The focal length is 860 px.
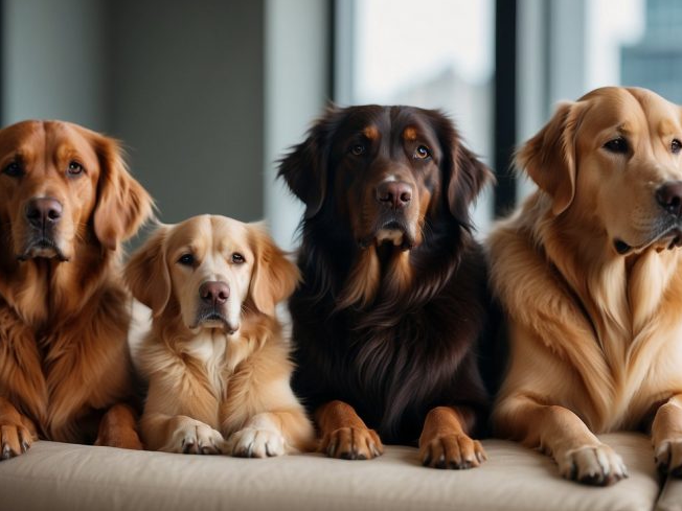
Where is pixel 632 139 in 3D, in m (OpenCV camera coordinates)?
(0.72, -0.29, 2.14)

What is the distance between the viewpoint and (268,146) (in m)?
4.82

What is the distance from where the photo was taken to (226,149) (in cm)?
493

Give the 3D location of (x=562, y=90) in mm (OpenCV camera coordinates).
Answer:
(1263, -943, 4935)

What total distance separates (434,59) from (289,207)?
1.28 meters

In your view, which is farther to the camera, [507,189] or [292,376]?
[507,189]

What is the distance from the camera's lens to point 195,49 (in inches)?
197

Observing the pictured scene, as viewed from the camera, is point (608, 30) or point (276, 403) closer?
point (276, 403)

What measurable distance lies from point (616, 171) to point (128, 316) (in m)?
1.37

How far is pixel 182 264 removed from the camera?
2.20 metres

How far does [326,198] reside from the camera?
2.39 meters

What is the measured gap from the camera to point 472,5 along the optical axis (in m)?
5.12

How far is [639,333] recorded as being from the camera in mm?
2226

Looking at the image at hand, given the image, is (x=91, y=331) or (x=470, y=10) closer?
(x=91, y=331)

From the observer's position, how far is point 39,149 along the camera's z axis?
2.26 meters

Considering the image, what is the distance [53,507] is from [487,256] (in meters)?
1.33

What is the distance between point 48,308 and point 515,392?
4.15 feet

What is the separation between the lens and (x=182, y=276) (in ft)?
7.21

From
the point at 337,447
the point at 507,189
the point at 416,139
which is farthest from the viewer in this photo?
the point at 507,189

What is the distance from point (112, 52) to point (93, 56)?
0.20 metres

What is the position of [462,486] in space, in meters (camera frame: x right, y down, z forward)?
(0.24, 0.46, 1.73)

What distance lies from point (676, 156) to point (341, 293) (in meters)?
0.93

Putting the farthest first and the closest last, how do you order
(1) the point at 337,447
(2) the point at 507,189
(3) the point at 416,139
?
(2) the point at 507,189 → (3) the point at 416,139 → (1) the point at 337,447
